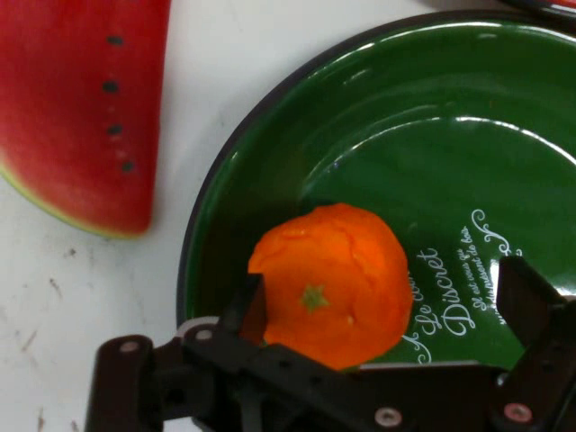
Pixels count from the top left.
How far does the camera sit from pixel (x=434, y=213)? (Unit: centimeters) Tell me briefly.
=> 22.9 centimeters.
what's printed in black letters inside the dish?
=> the lettering is white, not black
The orange near (x=330, y=284) and pixel (x=125, y=194): which is further from the camera? Tell me briefly.
=> It's pixel (x=125, y=194).
Please report the distance between the lens and pixel (x=248, y=75). (Unit: centimeters) Tell me briefly.
=> Looks like 23.5 centimeters.
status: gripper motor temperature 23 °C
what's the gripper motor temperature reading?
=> the gripper motor is at 23 °C.
Please tell me the depth of pixel (x=329, y=319) as seen from the camera. (Unit: centimeters) Tell me briefly.
=> About 18.0 centimeters.
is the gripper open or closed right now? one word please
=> open
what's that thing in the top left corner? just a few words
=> a toy-looking watermelon slice
